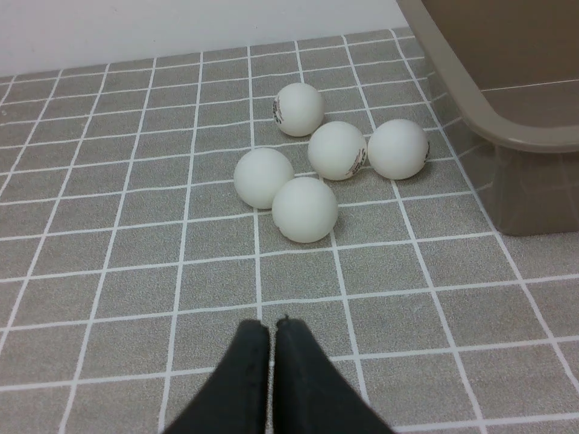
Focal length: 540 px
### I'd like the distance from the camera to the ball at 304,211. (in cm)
31.7 cm.

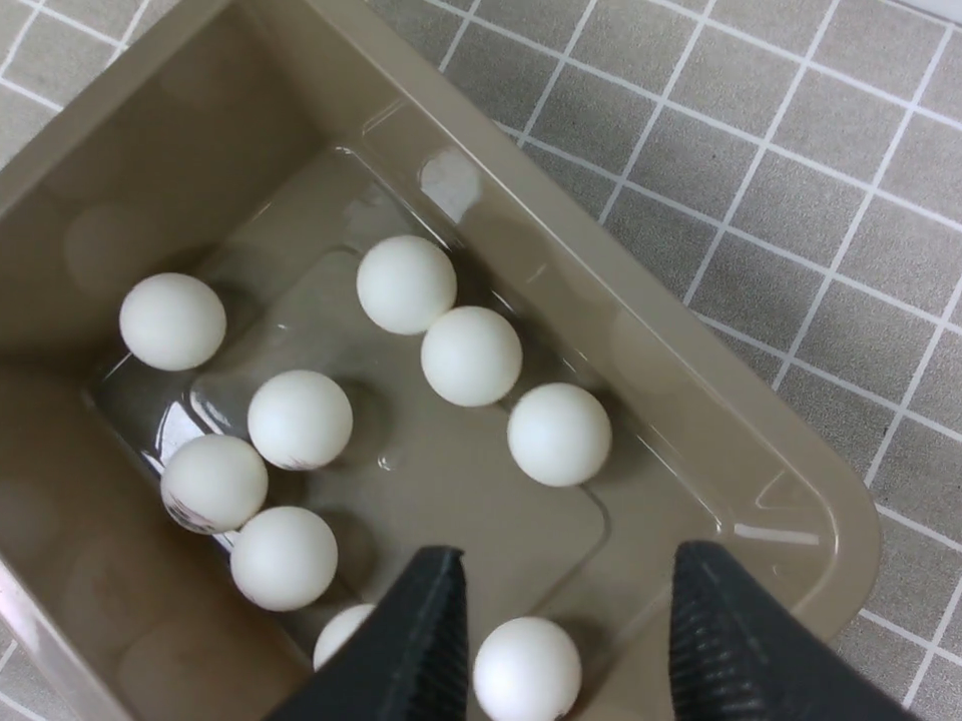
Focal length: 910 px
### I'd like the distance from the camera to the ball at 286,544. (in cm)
34.3 cm.

